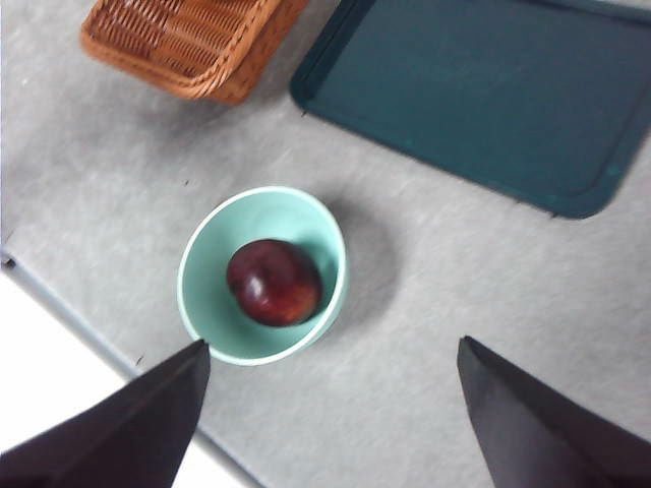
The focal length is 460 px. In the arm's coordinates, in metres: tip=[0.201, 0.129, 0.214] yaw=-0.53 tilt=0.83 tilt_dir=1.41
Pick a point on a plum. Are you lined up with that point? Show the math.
Plum: at (272, 275)
Going straight down, the gripper lands at: (444, 399)
Offset right in the picture ≈ -0.090 m
Offset up in the picture ≈ 0.070 m
Picture right, in the arm's axes = (cos(yaw), sin(yaw)) = (cos(-0.53), sin(-0.53)) = (0.863, -0.506)
Picture up, in the arm's axes = (-sin(yaw), cos(yaw)) = (0.506, 0.863)
Move = offset right × picture right + offset up × picture up = -0.090 × (0.863, -0.506) + 0.070 × (0.506, 0.863) = (-0.042, 0.106) m
Target = tip + move = (0.201, 0.129) + (-0.042, 0.106) = (0.159, 0.235) m
Length of the move = √((-0.042)² + 0.106²) = 0.114 m
Lined up (within 0.02 m)? 0.114 ≥ 0.02, so no
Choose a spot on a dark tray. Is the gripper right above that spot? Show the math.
Dark tray: at (521, 96)
Going straight down, the gripper lands at: (444, 399)
Offset right in the picture ≈ 0.073 m
Offset up in the picture ≈ 0.206 m
Picture right, in the arm's axes = (cos(yaw), sin(yaw)) = (cos(-0.53), sin(-0.53)) = (0.863, -0.506)
Picture up, in the arm's axes = (-sin(yaw), cos(yaw)) = (0.506, 0.863)
Move = offset right × picture right + offset up × picture up = 0.073 × (0.863, -0.506) + 0.206 × (0.506, 0.863) = (0.167, 0.141) m
Target = tip + move = (0.201, 0.129) + (0.167, 0.141) = (0.368, 0.270) m
Length of the move = √(0.167² + 0.141²) = 0.219 m
Lined up (within 0.02 m)? 0.219 ≥ 0.02, so no
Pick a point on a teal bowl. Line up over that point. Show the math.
Teal bowl: at (270, 212)
Going straight down, the gripper lands at: (444, 399)
Offset right in the picture ≈ -0.100 m
Offset up in the picture ≈ 0.119 m
Picture right, in the arm's axes = (cos(yaw), sin(yaw)) = (cos(-0.53), sin(-0.53)) = (0.863, -0.506)
Picture up, in the arm's axes = (-sin(yaw), cos(yaw)) = (0.506, 0.863)
Move = offset right × picture right + offset up × picture up = -0.100 × (0.863, -0.506) + 0.119 × (0.506, 0.863) = (-0.026, 0.153) m
Target = tip + move = (0.201, 0.129) + (-0.026, 0.153) = (0.175, 0.282) m
Length of the move = √((-0.026)² + 0.153²) = 0.155 m
Lined up already (within 0.02 m)? 0.155 ≥ 0.02, so no
